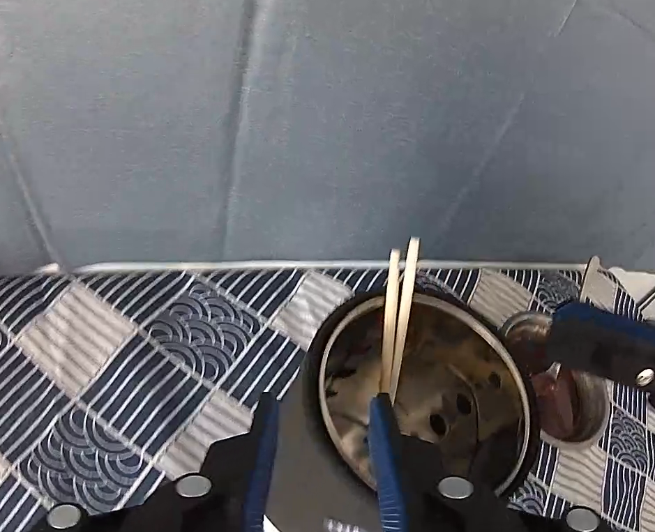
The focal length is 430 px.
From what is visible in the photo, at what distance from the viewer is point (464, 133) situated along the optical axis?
0.304 meters

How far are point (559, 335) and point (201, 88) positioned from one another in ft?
0.731

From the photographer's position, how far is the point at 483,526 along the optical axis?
0.204 feet

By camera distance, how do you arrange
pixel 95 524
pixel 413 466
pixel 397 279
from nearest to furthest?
pixel 95 524 → pixel 413 466 → pixel 397 279

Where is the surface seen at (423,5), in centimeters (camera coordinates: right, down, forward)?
(5.6, -15.4, 21.5)

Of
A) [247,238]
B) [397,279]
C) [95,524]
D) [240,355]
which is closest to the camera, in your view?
[95,524]

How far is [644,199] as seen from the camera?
1.426 ft

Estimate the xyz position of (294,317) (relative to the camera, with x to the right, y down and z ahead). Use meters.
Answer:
(-0.027, 0.043, 0.357)

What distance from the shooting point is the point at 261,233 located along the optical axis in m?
0.348

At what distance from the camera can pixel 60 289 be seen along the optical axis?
30.5cm

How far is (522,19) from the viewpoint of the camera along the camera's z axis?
230mm

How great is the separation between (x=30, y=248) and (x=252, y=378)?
8.24 inches

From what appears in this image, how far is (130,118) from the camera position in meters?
0.232

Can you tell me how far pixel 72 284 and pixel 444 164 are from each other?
0.318m

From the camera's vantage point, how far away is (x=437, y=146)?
1.017ft

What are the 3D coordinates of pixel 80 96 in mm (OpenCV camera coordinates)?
(-143, -102, 208)

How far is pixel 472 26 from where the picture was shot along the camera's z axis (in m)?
0.231

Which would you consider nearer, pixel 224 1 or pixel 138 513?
pixel 138 513

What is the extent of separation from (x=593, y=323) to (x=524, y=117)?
0.227 m

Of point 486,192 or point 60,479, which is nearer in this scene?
point 60,479

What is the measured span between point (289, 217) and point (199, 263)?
0.089m

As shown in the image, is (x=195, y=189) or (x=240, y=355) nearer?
(x=195, y=189)

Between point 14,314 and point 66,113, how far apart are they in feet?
0.567
